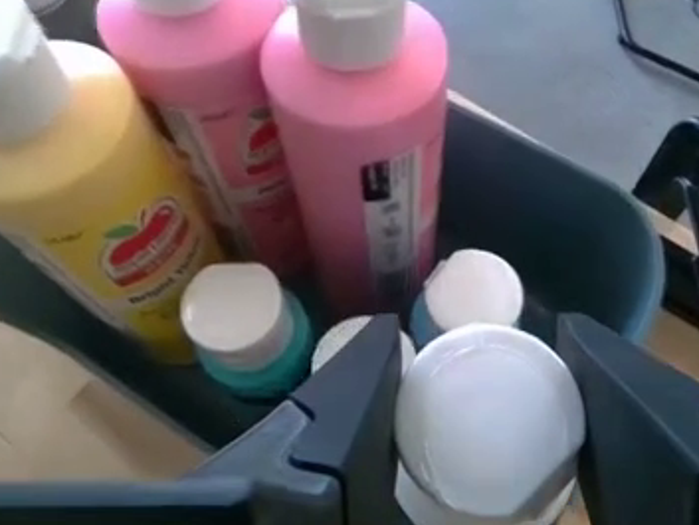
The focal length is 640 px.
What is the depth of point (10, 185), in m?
0.15
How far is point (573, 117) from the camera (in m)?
1.40
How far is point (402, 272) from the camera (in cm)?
23.5
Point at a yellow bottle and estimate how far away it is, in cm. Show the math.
Pixel: (42, 147)
Edges: (6, 236), (132, 88)
Size in the image = sqrt((132 - 6)^2 + (236 - 88)^2) = 194 px
Real size: about 4.8 cm
Depth = focal length * real size / size in the image = 640 * 4.8 / 194 = 15.8 cm
